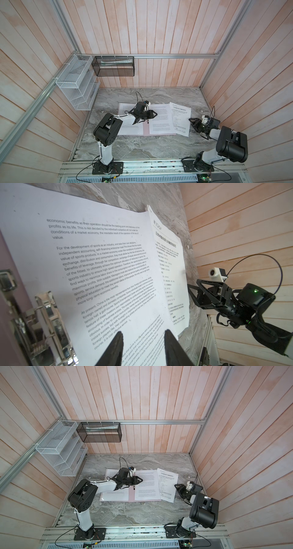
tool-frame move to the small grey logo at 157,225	40mm to the right, 81mm up and 246mm forward
